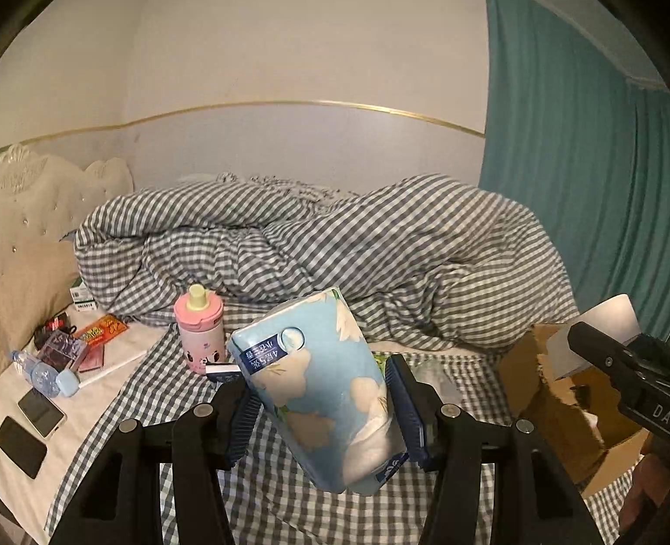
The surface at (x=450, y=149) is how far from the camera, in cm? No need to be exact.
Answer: Around 116 cm.
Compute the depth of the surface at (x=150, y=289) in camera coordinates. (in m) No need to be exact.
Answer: The depth is 0.48 m.
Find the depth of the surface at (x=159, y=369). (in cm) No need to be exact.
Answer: About 39 cm.
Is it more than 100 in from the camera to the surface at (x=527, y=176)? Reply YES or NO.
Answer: NO
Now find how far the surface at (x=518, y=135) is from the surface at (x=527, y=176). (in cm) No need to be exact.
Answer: Looks like 25 cm.
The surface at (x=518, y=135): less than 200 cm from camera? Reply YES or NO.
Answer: YES
